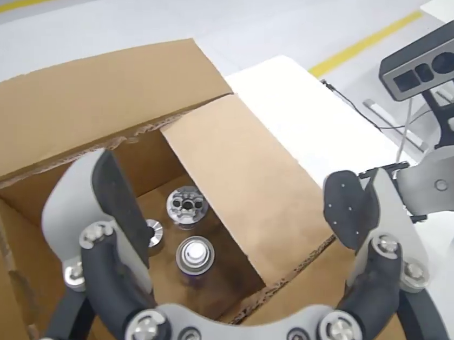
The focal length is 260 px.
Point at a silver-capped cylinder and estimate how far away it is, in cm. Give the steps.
Location: (193, 254)
Edges: (182, 241), (208, 271)
Apparent size = √((208 - 182)² + (271 - 241)²) = 40 px
True size ≈ 4.4 cm
Depth = focal length × true size / apparent size = 260 × 4.4 / 40 = 28.6 cm
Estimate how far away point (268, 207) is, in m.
0.289
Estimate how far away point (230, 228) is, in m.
0.280
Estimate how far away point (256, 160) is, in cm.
31.6
